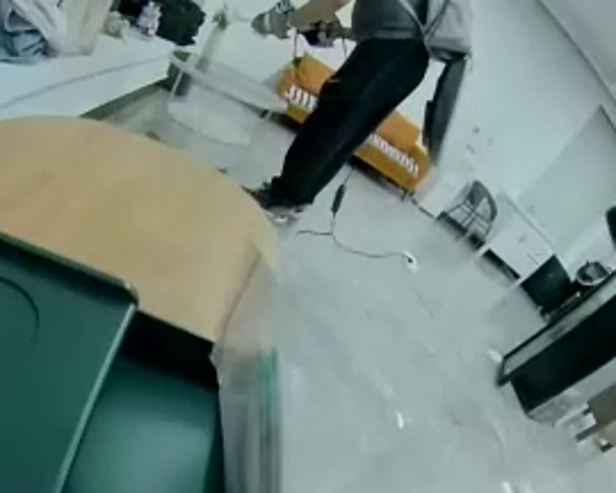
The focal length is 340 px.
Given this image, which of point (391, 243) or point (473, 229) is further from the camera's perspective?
point (473, 229)

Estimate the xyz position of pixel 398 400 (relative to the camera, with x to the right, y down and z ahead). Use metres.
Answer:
(0.357, 0.567, 1.209)

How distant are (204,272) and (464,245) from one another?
4.251 m

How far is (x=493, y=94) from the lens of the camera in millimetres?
3821

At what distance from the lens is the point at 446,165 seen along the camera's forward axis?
414.5 centimetres

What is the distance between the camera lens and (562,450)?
174.7cm

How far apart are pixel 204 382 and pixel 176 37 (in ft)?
8.551

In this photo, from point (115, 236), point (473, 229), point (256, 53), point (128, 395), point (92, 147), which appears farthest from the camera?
point (473, 229)

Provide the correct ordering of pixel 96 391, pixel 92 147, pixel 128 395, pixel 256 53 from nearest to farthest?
pixel 96 391
pixel 128 395
pixel 92 147
pixel 256 53

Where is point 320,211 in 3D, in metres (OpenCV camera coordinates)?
(0.081, -0.227, 2.262)

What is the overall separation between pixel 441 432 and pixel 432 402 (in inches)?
5.51

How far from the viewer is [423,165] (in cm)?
384.8

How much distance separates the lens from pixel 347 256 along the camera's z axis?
1.937 m

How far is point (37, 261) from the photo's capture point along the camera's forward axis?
201 millimetres

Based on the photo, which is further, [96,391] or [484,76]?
[484,76]

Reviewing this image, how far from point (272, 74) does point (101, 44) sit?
8.338 ft

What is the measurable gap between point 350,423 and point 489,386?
1182 millimetres

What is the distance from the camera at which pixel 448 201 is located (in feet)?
14.149

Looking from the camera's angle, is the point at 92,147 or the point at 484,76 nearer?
the point at 92,147

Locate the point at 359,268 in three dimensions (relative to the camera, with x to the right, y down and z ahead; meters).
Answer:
(0.281, 0.114, 1.904)

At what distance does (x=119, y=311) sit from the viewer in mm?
214

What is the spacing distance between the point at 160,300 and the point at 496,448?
167.9 centimetres

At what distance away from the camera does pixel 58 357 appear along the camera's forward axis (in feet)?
0.541
